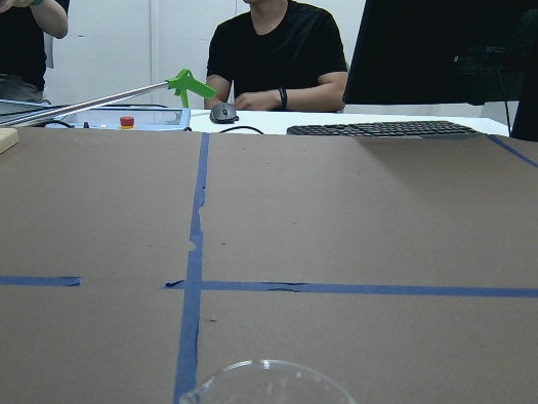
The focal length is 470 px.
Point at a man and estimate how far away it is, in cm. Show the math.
Pixel: (279, 51)
Endpoints: (213, 39), (342, 44)
Size in pixels = √((342 - 213)² + (44 - 39)²) = 129 px
Physical size ≈ 45.0 cm
Distance from the camera = focal length × physical size / size in pixels = 470 × 45.0 / 129 = 164.0 cm
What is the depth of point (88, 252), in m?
0.340
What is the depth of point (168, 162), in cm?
54.3
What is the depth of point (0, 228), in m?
0.372
